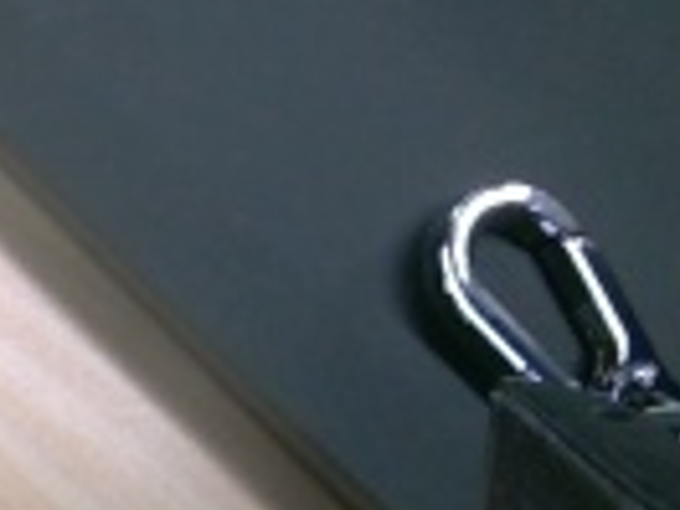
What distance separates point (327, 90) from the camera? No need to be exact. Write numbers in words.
seven inches
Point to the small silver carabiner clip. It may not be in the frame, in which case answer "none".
(533, 291)
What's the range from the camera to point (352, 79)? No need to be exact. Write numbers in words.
seven inches
